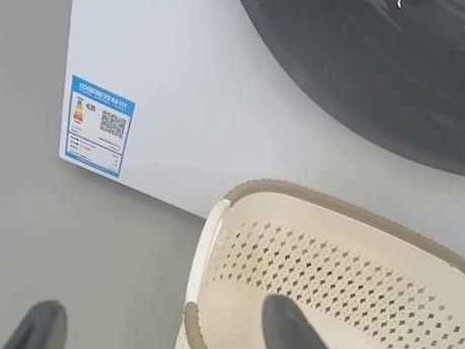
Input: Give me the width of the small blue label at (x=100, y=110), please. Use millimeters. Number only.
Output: 63
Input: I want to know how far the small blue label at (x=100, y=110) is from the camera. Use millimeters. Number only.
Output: 463
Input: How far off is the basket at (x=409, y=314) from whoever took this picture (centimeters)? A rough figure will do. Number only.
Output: 48
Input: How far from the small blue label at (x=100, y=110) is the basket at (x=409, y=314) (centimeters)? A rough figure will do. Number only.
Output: 36
